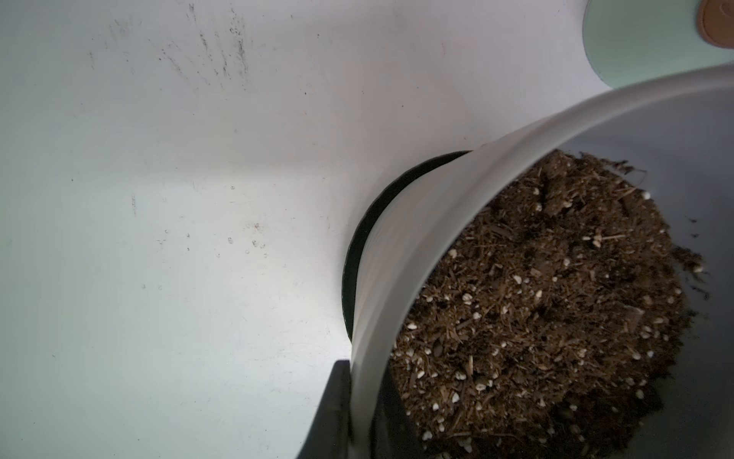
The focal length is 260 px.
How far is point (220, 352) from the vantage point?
0.241m

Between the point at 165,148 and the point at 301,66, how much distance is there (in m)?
0.136

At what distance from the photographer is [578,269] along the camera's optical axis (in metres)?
0.138

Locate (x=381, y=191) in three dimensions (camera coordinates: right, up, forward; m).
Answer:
(0.017, 0.030, 0.233)

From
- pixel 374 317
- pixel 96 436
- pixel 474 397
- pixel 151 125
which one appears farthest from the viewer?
pixel 96 436

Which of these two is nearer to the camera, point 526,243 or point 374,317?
point 374,317

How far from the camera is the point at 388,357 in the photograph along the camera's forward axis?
0.067 m

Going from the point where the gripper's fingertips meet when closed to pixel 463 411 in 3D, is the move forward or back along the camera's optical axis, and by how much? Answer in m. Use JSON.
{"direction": "forward", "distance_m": 0.039}

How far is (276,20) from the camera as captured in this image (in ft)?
0.714

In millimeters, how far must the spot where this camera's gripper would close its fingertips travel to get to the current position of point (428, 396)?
63

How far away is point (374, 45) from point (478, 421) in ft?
0.860

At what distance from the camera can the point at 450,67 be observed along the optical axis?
0.225m

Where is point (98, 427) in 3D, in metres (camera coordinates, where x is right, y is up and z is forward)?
(-0.253, -0.180, 0.245)

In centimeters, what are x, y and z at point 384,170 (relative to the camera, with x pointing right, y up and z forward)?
(1.9, 4.7, 23.1)

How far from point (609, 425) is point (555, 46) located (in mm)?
266

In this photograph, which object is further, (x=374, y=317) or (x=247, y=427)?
(x=247, y=427)

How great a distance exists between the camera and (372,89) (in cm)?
22.5

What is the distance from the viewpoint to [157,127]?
0.222 meters

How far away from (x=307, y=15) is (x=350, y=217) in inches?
6.47

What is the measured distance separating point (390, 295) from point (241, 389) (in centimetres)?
25.5

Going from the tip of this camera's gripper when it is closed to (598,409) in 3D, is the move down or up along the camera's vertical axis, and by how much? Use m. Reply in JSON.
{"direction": "down", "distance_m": 0.042}

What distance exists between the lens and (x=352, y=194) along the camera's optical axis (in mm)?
232

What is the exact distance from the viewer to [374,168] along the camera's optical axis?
231 millimetres

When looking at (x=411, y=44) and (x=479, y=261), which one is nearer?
(x=479, y=261)

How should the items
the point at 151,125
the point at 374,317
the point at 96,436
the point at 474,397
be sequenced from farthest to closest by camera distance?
the point at 96,436, the point at 151,125, the point at 474,397, the point at 374,317

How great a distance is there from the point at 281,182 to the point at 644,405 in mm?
272

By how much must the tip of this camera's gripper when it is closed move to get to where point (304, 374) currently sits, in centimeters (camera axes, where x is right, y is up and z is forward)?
(-5.6, -8.3, 15.1)
